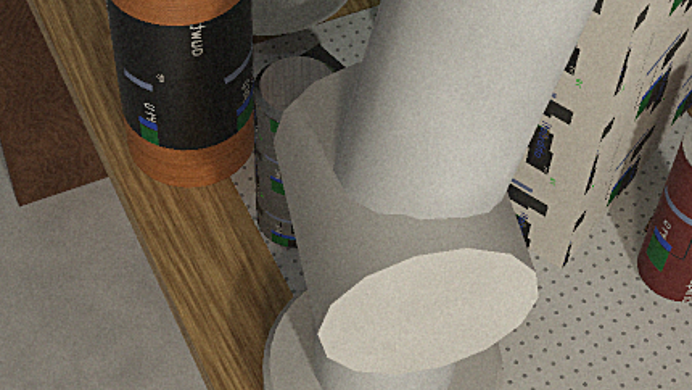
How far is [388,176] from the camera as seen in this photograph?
58.9 centimetres

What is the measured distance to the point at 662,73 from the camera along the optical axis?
2.656ft

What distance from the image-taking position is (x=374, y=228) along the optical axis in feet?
1.985

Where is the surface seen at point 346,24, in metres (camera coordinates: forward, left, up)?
(0.995, -0.001, 0.127)

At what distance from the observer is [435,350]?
66.3 centimetres

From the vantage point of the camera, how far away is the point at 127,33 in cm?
79.3

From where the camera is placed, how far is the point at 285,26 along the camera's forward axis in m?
0.970

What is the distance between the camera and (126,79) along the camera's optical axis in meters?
0.835

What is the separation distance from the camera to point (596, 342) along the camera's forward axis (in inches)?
32.96

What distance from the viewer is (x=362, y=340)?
2.097 ft
